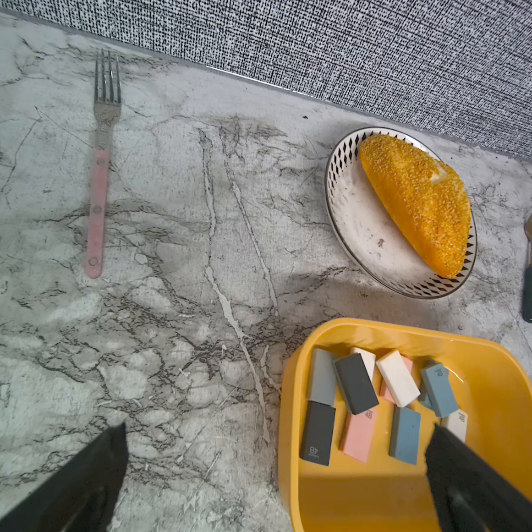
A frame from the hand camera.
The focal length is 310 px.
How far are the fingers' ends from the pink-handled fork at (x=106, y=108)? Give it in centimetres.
33 cm

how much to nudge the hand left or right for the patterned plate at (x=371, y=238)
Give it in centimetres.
right: 12 cm

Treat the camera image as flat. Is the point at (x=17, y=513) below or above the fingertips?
below

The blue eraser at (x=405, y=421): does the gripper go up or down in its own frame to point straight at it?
down

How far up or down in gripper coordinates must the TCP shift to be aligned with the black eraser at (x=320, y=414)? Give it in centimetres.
down: 14 cm

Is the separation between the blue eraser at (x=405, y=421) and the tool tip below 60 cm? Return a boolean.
true

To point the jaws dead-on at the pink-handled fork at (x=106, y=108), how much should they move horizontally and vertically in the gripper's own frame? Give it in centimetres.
left: 16 cm, then up: 8 cm

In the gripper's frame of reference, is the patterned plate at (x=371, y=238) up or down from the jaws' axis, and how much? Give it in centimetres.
down: 4 cm

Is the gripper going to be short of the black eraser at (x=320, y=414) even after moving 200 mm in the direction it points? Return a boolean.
false

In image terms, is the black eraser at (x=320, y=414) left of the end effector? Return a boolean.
false

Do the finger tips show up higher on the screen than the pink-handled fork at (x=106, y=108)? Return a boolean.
false

